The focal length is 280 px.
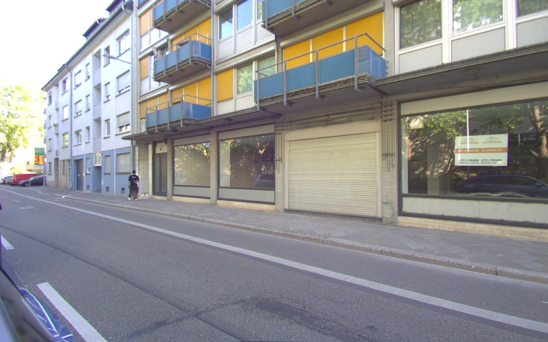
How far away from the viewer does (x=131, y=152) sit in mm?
18505

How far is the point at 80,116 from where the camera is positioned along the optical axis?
2706 cm

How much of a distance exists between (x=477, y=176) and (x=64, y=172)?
3786 centimetres

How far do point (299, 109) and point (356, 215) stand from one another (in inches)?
153

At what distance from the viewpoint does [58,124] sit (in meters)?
34.3

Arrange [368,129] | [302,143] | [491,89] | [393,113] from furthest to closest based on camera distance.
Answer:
[302,143] > [368,129] > [393,113] > [491,89]

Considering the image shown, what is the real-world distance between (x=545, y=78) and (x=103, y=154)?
25471 millimetres

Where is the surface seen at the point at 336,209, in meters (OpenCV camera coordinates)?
(2.13, 1.22, 9.14)

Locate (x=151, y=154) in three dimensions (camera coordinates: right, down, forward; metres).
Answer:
(-7.18, -0.89, 17.29)

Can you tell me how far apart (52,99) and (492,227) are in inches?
1715

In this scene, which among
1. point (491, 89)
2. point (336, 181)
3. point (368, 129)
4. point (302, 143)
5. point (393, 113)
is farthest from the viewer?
point (302, 143)

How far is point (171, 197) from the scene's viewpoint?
620 inches

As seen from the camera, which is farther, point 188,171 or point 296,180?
point 188,171

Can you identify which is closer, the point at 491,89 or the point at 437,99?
the point at 491,89

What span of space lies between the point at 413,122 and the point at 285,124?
168 inches

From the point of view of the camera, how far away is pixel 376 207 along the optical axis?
27.0 feet

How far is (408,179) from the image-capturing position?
8.17m

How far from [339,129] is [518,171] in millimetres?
14573

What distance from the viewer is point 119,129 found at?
832 inches

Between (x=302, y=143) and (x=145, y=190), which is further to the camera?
(x=145, y=190)

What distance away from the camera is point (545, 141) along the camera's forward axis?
14015mm

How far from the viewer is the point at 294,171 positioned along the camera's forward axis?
33.6 feet

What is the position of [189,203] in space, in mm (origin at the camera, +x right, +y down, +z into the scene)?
(-4111, 1670, 14543)
